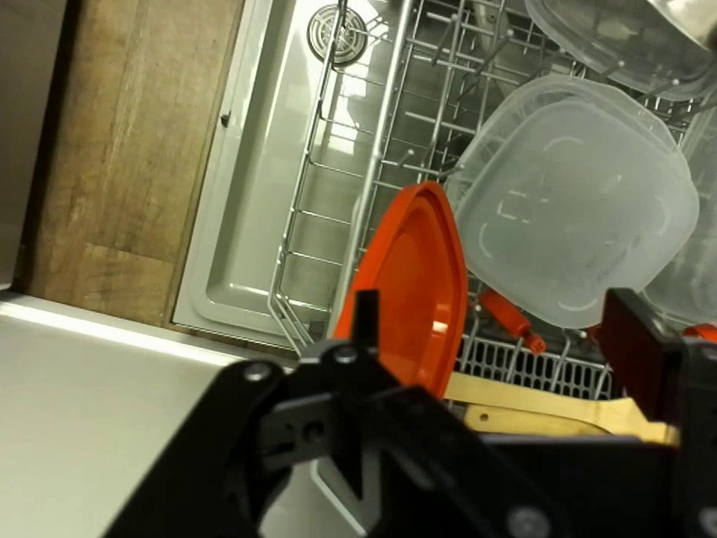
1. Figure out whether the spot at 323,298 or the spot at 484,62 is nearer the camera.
Between the spot at 323,298 and the spot at 484,62, the nearer to the camera turns out to be the spot at 484,62.
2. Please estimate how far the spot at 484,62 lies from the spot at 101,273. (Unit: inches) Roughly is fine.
The spot at 484,62 and the spot at 101,273 are 30 inches apart.
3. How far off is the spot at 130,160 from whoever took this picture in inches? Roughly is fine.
The picture puts the spot at 130,160 at a depth of 37 inches.
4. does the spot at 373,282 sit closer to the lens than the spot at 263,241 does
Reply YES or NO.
YES
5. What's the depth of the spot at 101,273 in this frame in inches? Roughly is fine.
The estimated depth of the spot at 101,273 from the camera is 38 inches.
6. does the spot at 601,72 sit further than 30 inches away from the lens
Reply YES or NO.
NO
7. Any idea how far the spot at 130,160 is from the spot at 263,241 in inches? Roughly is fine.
As the crow flies, the spot at 130,160 to the spot at 263,241 is 13 inches.
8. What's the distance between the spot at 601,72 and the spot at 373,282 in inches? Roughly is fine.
The actual distance between the spot at 601,72 and the spot at 373,282 is close to 10 inches.
